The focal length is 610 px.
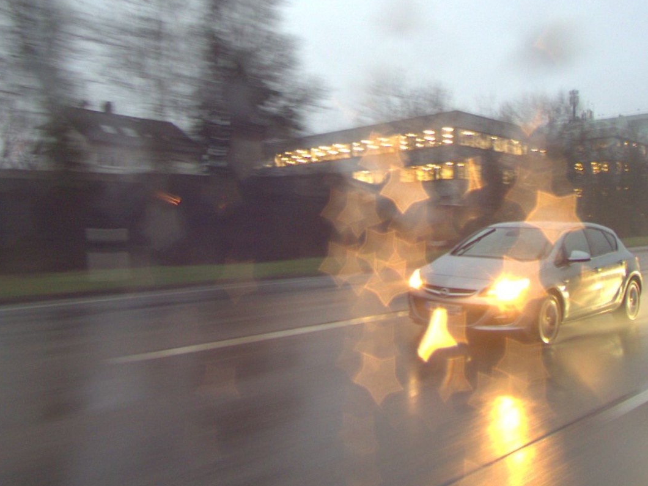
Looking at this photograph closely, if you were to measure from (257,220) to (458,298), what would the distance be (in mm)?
16828

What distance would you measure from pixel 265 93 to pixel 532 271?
1552cm

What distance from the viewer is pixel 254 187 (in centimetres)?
2091

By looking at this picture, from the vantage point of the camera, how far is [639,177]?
61.9 meters

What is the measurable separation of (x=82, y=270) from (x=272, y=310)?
730 centimetres

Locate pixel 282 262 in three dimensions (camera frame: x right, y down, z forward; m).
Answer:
(-1.31, 0.57, 18.60)

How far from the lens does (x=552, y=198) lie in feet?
144

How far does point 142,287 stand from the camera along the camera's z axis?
11832 millimetres

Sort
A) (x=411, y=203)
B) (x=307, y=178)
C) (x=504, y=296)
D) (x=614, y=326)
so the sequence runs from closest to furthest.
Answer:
1. (x=504, y=296)
2. (x=614, y=326)
3. (x=307, y=178)
4. (x=411, y=203)

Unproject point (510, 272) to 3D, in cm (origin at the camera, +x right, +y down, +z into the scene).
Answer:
(221, 34, 755)

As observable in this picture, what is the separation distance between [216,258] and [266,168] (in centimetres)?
474

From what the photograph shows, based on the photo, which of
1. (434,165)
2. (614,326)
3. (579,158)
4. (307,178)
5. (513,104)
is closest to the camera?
(614,326)

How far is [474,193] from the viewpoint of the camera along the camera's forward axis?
36.9 meters

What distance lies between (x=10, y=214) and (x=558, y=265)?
472 inches

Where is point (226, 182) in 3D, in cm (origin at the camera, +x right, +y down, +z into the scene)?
(-364, -216, 2234)

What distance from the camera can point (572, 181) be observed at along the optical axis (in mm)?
43347

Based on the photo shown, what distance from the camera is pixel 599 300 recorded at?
8455 mm

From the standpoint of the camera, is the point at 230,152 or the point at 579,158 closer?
the point at 230,152

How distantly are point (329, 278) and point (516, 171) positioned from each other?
33.4 meters

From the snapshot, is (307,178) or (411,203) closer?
(307,178)

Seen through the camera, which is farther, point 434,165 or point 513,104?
point 513,104

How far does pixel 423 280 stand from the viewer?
7709 millimetres

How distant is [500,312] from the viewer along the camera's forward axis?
24.2 ft
